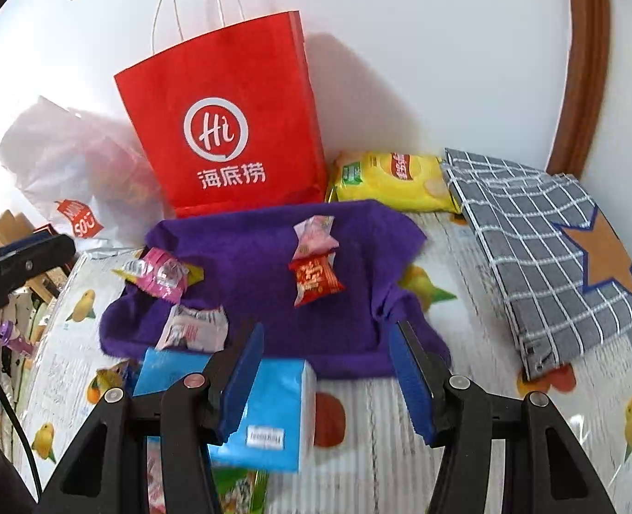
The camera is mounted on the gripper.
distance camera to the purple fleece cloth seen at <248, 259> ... 358 millimeters
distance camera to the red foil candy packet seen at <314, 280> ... 293 millimeters
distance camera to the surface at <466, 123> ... 382 millimeters
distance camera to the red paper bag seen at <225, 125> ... 290 millimeters
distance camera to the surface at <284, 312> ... 296 millimeters
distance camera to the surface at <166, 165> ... 332 millimeters
